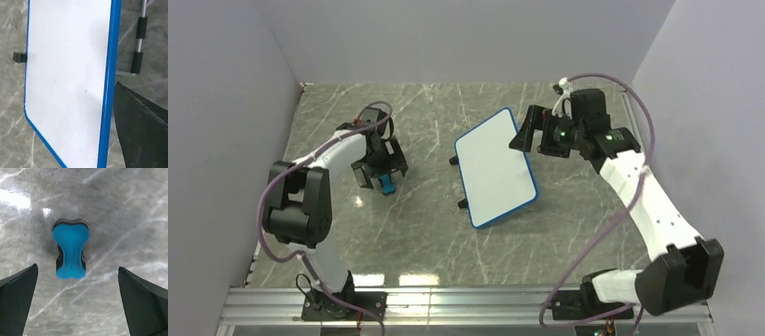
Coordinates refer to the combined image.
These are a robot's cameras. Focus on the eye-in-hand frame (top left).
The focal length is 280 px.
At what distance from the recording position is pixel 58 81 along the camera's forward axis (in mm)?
282

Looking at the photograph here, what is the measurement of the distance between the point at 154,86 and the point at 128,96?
0.739 ft

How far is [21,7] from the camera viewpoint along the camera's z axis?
1.307 ft

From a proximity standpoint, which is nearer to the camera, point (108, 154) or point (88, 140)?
point (88, 140)

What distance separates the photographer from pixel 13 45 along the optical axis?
41.6cm

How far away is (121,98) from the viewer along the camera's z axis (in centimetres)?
13.8

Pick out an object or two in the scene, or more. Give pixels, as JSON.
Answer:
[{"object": "thin wire stand", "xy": [145, 1]}]

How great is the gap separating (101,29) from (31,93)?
0.191 meters

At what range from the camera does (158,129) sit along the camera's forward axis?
0.318 feet

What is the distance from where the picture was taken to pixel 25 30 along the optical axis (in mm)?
402

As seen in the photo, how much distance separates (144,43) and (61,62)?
0.387 ft

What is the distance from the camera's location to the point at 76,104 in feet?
0.808

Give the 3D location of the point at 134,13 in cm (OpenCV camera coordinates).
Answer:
(6.0, -8.5, 33.8)

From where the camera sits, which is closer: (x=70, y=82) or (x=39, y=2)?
(x=70, y=82)

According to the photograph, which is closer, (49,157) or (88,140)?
(88,140)

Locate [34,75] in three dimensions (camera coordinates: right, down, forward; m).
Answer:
(-0.064, -0.011, 0.353)

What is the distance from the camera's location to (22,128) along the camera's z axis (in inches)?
17.20

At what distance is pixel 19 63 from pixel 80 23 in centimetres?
20.7
